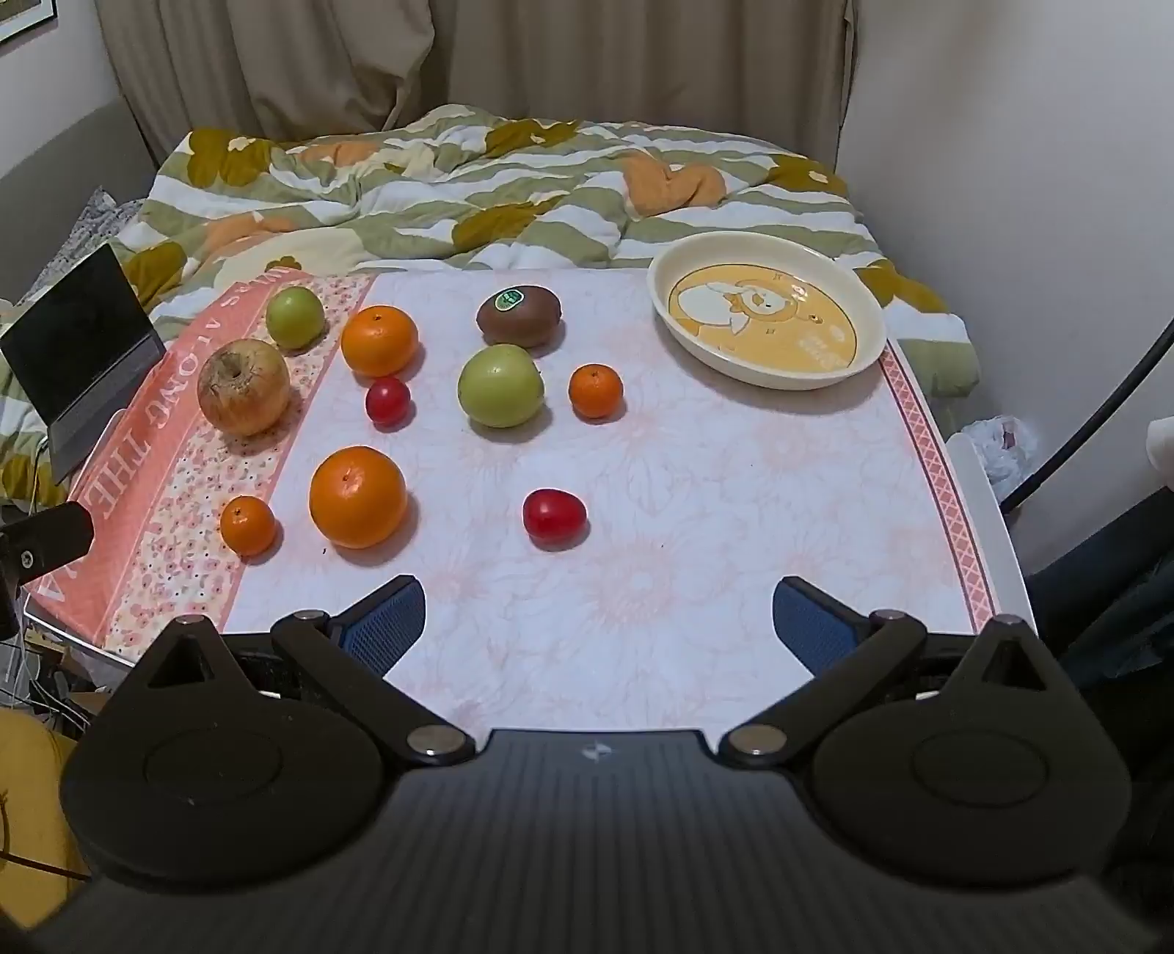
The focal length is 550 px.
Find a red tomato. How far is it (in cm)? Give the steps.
Position in the image: (552, 514)
Edges: (522, 516), (586, 516)
Apparent size = 586 − 522 = 64 px
Physical size ≈ 3.5 cm
Depth = focal length × physical size / apparent size = 550 × 3.5 / 64 = 30.1 cm
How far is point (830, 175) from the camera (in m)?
1.10
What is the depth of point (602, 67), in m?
1.23
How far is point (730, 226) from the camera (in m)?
0.91
